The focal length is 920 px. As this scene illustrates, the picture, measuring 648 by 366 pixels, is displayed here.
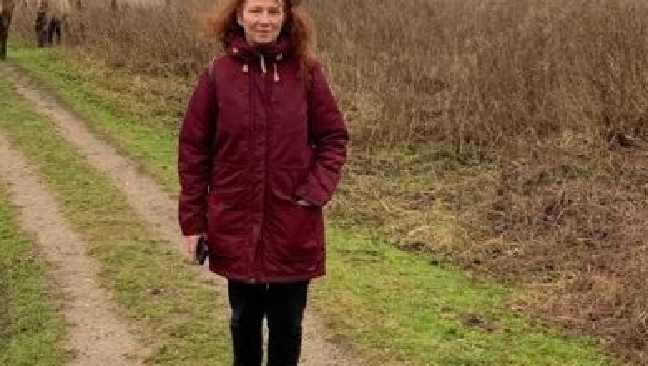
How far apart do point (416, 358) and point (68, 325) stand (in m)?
2.27

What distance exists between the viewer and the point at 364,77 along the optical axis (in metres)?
14.4

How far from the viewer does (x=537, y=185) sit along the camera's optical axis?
965cm

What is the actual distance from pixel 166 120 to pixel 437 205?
17.6ft

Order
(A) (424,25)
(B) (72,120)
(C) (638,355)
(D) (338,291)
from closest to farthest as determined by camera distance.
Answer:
(C) (638,355) → (D) (338,291) → (B) (72,120) → (A) (424,25)

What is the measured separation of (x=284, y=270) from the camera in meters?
4.03

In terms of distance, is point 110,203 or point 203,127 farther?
point 110,203

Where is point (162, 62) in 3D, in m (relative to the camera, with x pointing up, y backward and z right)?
(2.25, -16.96, -3.03)

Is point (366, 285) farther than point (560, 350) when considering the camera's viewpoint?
Yes

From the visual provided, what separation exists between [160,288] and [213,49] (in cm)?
1082

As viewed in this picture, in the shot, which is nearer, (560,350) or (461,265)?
(560,350)

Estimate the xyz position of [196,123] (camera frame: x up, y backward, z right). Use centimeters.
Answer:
(26, -397, -55)

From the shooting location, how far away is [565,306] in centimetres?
634

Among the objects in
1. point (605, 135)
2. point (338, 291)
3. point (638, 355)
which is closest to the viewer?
point (638, 355)

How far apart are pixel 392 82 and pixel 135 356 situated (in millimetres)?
8455

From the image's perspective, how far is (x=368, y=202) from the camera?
9.37 meters

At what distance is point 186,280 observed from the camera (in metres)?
6.76

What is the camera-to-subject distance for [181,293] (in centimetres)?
647

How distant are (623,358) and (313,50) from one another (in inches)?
109

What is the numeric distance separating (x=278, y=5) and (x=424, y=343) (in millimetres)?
2593

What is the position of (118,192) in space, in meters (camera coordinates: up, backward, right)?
(-0.10, -9.29, -2.10)

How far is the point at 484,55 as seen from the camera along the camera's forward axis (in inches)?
485

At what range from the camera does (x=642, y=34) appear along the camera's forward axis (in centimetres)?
1135
